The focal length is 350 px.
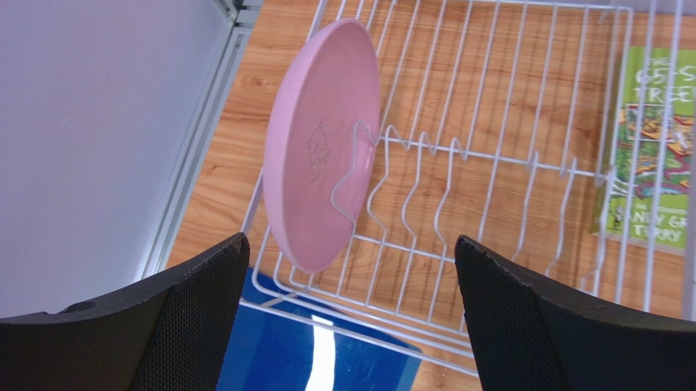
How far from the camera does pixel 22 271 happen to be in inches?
12.95

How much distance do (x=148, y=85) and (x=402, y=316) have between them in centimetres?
39.2

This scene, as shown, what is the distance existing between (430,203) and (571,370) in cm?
30.7

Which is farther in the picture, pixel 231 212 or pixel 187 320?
pixel 231 212

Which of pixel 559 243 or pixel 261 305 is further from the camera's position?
pixel 261 305

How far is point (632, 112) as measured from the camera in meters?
0.336

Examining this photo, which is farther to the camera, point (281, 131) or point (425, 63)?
point (425, 63)

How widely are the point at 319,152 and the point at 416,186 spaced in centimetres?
13.3

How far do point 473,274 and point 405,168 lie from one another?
10.65 inches

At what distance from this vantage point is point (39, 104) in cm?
31.7

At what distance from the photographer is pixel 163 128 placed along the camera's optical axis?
448mm

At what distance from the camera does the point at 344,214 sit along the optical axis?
0.339 m

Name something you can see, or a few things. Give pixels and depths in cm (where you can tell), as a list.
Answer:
- matt pink plate [318, 139]: 28.4 cm
- glossy blue folder [327, 363]: 34.9 cm
- smooth white-coated wire dish rack [522, 155]

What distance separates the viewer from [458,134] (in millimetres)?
385

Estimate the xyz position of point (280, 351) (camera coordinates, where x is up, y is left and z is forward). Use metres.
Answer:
(-0.156, 0.074, 0.359)

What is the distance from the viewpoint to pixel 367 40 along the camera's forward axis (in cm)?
28.2

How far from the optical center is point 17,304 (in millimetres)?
330

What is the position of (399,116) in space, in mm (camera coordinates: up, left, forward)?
(94, -54, 403)
